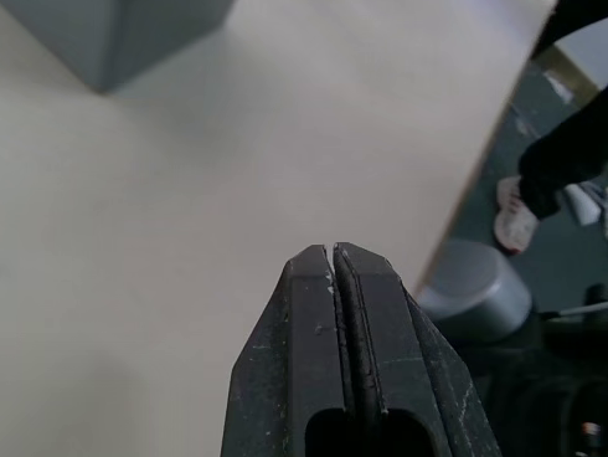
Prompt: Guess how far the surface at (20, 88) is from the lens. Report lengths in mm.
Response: I'd estimate 135 mm.

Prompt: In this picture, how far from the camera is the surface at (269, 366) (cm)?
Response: The depth is 6.5 cm.

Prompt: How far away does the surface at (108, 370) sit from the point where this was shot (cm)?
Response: I'd estimate 11.1 cm.

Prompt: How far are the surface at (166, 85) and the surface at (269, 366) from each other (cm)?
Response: Around 11.5 cm.

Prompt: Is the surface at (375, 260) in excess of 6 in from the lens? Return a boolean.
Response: False

